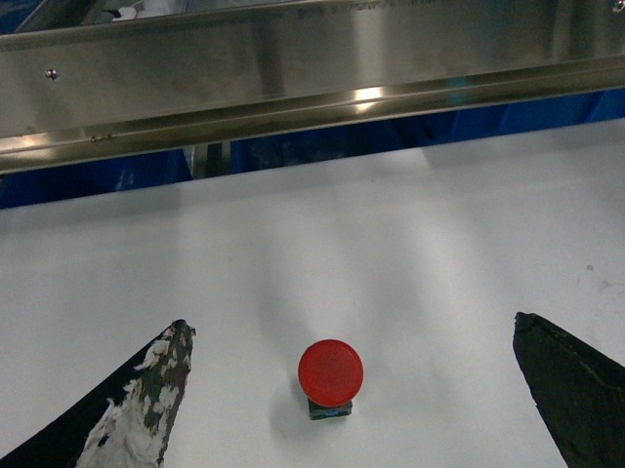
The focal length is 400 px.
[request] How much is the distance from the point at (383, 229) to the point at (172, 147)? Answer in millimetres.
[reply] 200
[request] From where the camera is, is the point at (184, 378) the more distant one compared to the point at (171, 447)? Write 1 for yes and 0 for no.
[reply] 0
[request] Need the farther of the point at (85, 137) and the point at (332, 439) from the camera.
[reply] point at (85, 137)
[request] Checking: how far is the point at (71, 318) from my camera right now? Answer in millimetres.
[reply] 331
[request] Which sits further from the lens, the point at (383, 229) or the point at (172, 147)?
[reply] point at (383, 229)
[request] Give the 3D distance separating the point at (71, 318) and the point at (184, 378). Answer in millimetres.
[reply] 299
